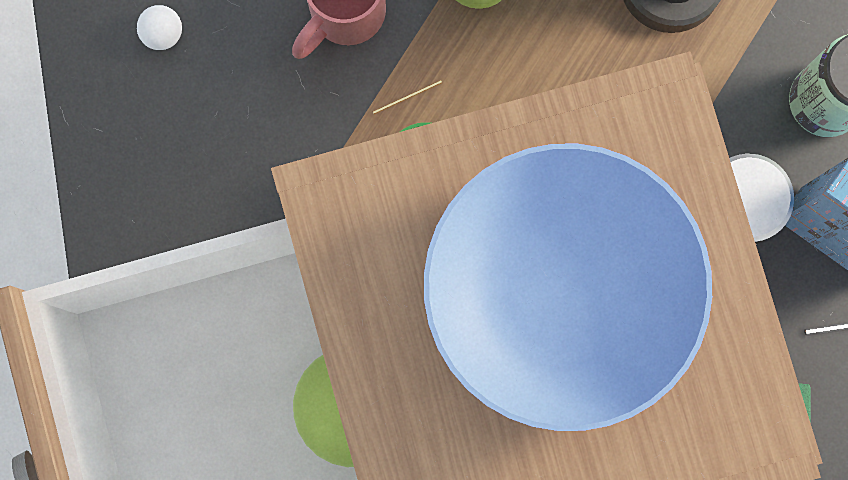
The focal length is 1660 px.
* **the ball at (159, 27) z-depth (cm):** 146.8
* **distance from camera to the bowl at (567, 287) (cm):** 96.7
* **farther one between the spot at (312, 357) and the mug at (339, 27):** mug at (339, 27)
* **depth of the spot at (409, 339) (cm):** 96.8
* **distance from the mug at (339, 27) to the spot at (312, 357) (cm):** 40.9
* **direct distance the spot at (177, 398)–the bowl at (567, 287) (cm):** 30.6
